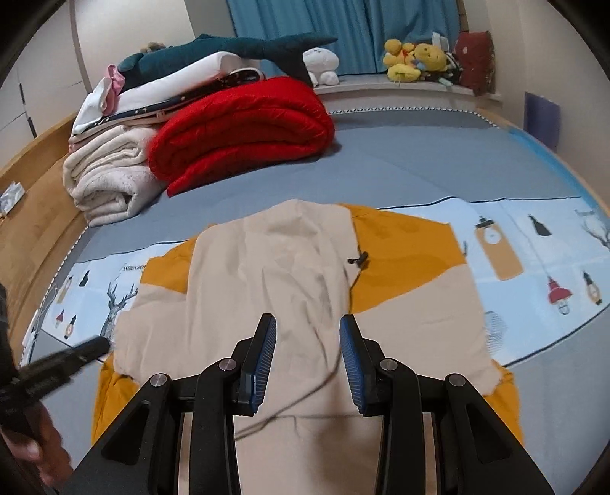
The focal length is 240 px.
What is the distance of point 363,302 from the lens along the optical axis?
0.905 ft

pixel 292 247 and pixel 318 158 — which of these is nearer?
pixel 292 247

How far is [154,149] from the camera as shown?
53.0 centimetres

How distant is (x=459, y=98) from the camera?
765 mm

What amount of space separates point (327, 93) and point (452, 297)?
3.342 ft

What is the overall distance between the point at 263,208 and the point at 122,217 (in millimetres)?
621

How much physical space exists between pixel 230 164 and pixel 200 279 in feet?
1.37

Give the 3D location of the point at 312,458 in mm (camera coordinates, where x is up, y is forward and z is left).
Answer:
(-203, 173, -7)

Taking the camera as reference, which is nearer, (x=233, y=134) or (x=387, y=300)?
(x=387, y=300)

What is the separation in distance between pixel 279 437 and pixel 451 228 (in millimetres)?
391

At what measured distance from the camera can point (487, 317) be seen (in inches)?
9.21

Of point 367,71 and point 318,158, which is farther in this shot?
point 367,71

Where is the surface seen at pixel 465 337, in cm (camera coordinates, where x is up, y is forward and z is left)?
(-8.9, 20.5, -17.8)

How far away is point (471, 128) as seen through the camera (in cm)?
66.2

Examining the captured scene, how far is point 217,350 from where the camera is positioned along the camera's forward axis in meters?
0.27

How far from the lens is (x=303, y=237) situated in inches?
14.23

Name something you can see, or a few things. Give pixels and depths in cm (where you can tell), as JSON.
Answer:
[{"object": "light blue printed band", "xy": [534, 259]}, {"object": "folded red blanket", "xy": [244, 130], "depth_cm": 54.0}, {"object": "grey sheet", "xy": [419, 160], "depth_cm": 52.2}, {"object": "black drawstring toggle", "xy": [358, 261], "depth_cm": 31.0}]

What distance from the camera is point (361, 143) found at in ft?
2.13
